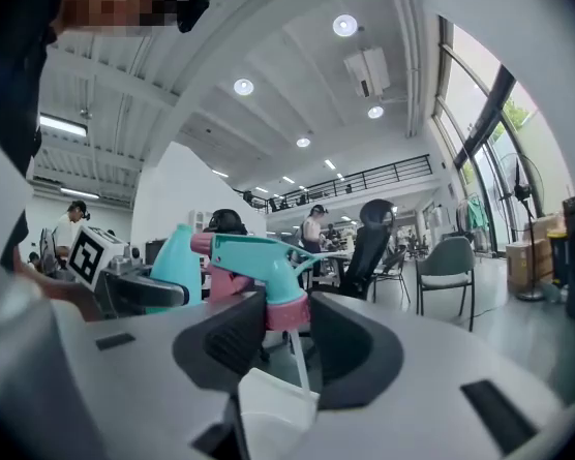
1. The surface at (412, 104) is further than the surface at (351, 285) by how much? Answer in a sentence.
In this image, the surface at (412, 104) is behind the surface at (351, 285) by roughly 195.1 centimeters.
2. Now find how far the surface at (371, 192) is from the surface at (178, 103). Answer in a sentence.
The direct distance between the surface at (178, 103) and the surface at (371, 192) works out to 561.9 centimeters.
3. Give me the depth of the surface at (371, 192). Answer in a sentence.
The surface at (371, 192) lies at roughly 494.7 centimeters from the camera.
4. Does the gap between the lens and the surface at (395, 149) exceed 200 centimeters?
yes
